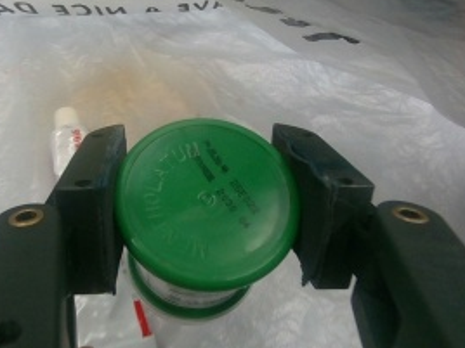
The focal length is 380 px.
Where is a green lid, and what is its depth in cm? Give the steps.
Location: (207, 201)
Edges: (117, 205), (297, 205)
Apparent span = 297 - 117 = 180 px
Physical span ~ 3.6 cm
Depth = focal length * physical span / apparent span = 380 * 3.6 / 180 = 7.6 cm
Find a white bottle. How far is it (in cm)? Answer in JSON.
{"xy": [70, 132], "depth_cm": 19.1}
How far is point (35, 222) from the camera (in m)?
0.070
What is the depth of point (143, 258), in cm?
6.8
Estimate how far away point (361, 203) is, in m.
0.071
